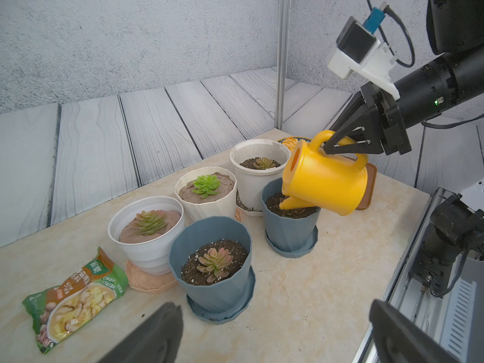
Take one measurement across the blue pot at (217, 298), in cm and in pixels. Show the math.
True size ≈ 13.6 cm
Opposite edges: (169, 256), (249, 268)
Size in pixels = √((249 - 169)² + (268 - 256)²) = 81 px
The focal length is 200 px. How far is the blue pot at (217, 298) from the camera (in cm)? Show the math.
Depth = focal length × true size / size in pixels = 200 × 13.6 / 81 = 33.6 cm
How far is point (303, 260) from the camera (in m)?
0.472
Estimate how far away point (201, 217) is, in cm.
43.5
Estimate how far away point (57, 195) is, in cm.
51.8
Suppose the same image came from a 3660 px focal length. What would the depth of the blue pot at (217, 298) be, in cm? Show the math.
Depth = focal length × true size / size in pixels = 3660 × 13.6 / 81 = 614.5 cm
